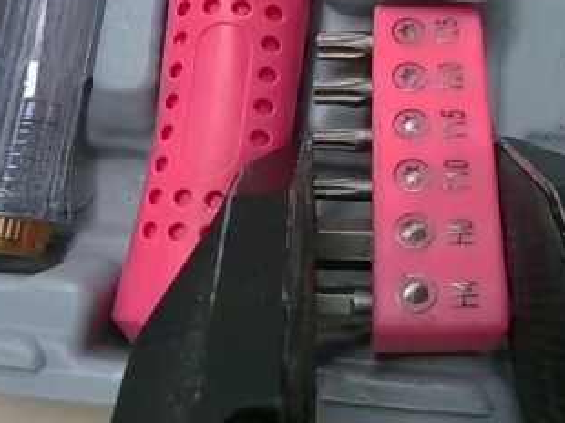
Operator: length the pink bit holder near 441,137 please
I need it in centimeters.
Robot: 4.7
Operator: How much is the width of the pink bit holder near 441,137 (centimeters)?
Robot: 1.6
